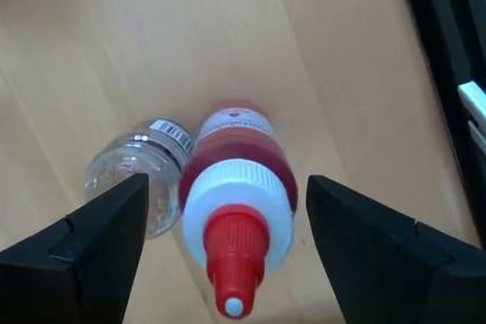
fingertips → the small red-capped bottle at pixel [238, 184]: 1 in.
